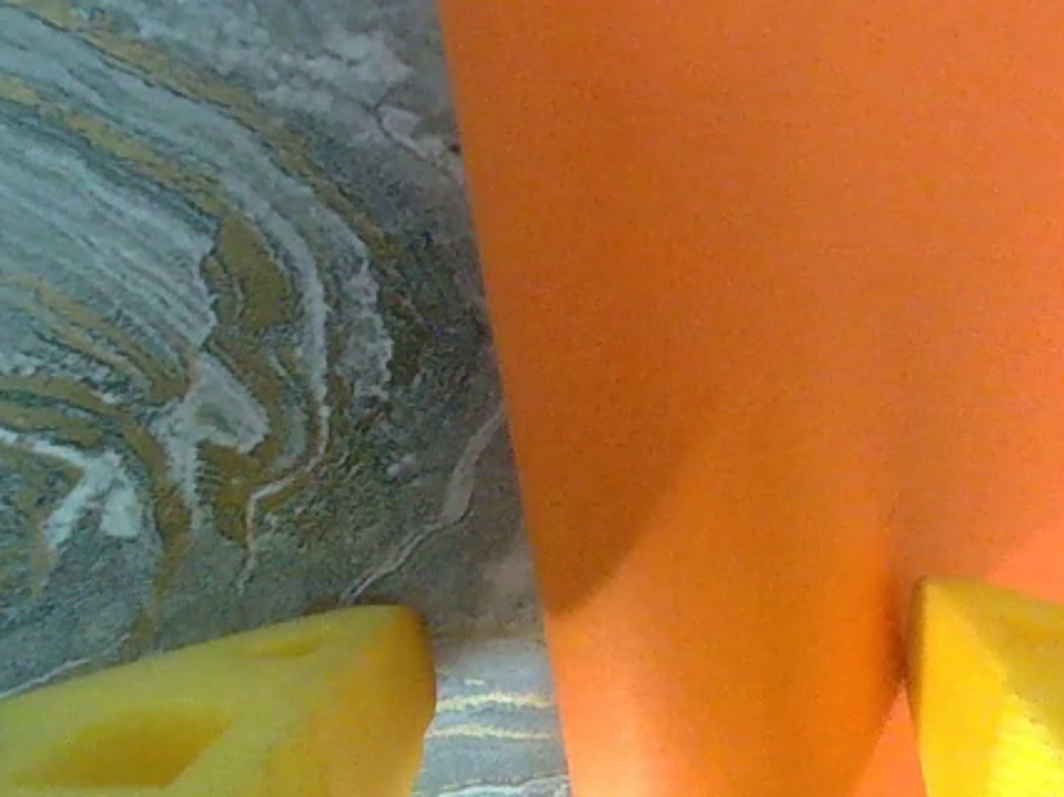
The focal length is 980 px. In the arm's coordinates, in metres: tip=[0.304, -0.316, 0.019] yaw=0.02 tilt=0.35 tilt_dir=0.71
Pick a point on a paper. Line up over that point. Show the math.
Paper: at (873, 118)
Where the gripper would land: (649, 635)
Gap right in the image ≈ 0.021 m
Gap up in the image ≈ 0.048 m
Image right, in the arm's axes = (cos(yaw), sin(yaw)) = (cos(0.02), sin(0.02)) = (1.000, 0.020)
Image up, in the arm's axes = (-sin(yaw), cos(yaw)) = (-0.020, 1.000)
Move = gap right × image right + gap up × image up = 0.021 × (1.000, 0.020) + 0.048 × (-0.020, 1.000) = (0.020, 0.048) m
Target = tip + move = (0.304, -0.316) + (0.020, 0.048) = (0.324, -0.268) m
Distance to move = √(0.020² + 0.048²) = 0.052 m
Lined up to begin with (within 0.02 m)? 0.052 ≥ 0.02, so no
